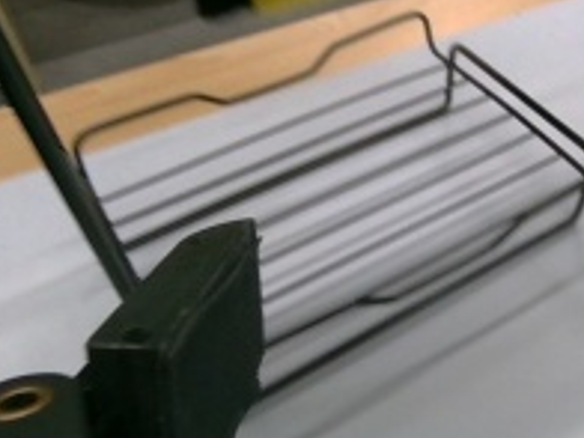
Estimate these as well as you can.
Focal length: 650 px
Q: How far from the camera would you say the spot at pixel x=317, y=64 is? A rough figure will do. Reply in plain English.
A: The image puts the spot at pixel x=317, y=64 at a depth of 17 inches.
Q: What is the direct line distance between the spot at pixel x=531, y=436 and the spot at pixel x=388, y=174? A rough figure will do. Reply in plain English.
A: In the real scene, the spot at pixel x=531, y=436 and the spot at pixel x=388, y=174 are separated by 6 inches, point to point.
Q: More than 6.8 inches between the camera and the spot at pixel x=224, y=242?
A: No.
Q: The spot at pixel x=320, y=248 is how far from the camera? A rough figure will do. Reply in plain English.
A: The spot at pixel x=320, y=248 is at a depth of 12 inches.
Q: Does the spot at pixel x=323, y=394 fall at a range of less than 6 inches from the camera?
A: No.
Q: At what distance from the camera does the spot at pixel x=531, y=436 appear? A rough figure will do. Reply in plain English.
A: The range from the camera to the spot at pixel x=531, y=436 is 9 inches.
